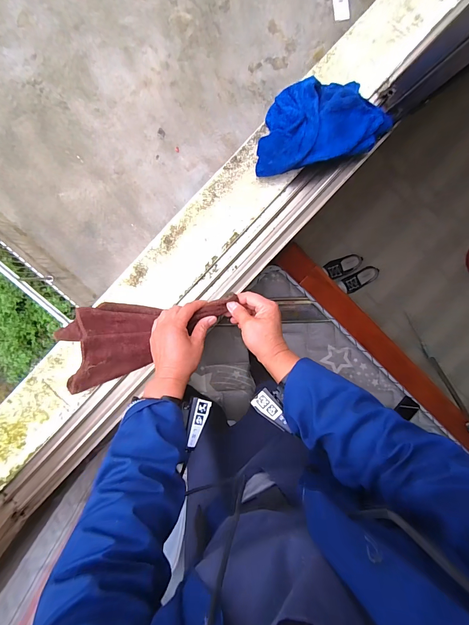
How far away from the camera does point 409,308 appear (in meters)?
1.622

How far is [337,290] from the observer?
1104mm

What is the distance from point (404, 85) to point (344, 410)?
500 mm

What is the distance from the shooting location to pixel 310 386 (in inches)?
14.63

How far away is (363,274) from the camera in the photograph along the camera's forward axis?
4.997ft

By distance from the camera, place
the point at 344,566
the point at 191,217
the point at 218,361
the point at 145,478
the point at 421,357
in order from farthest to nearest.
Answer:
1. the point at 421,357
2. the point at 218,361
3. the point at 191,217
4. the point at 145,478
5. the point at 344,566

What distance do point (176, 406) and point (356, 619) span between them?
26.1cm

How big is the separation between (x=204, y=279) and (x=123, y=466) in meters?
0.313

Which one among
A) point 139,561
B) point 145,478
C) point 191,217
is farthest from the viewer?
point 191,217

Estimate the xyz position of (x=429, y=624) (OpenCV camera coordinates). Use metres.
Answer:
(0.093, 0.149, 0.145)

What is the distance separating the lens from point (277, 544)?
0.240m

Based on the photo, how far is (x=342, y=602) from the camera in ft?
0.562

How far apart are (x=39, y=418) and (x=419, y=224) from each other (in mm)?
1741

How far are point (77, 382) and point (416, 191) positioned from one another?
179.0 cm

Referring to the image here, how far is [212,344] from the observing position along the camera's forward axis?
43.19 inches

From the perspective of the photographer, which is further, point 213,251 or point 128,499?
point 213,251

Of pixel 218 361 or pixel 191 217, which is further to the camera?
pixel 218 361

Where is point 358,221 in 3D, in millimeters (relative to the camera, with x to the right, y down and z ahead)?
(628, -460, 1542)

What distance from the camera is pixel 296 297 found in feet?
3.579

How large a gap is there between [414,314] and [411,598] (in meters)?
1.705

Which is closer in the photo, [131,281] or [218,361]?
[131,281]

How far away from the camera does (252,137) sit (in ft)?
1.723

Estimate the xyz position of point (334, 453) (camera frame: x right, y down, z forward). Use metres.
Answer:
(0.116, 0.164, 0.354)
